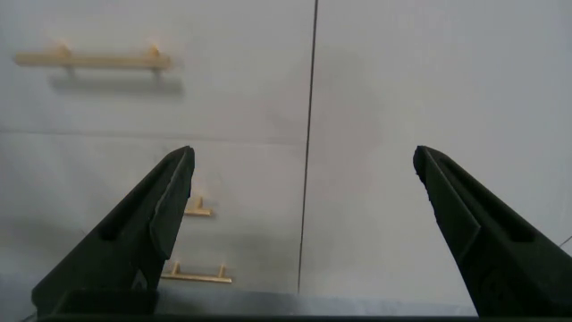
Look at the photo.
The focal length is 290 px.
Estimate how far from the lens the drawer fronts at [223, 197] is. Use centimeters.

40.8 centimeters

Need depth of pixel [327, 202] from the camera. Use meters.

0.408 meters

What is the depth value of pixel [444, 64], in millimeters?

261 millimeters

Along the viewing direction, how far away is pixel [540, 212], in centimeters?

41.7 centimeters

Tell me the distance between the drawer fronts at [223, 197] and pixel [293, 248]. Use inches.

6.6 inches

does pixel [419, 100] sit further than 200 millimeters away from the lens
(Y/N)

Y

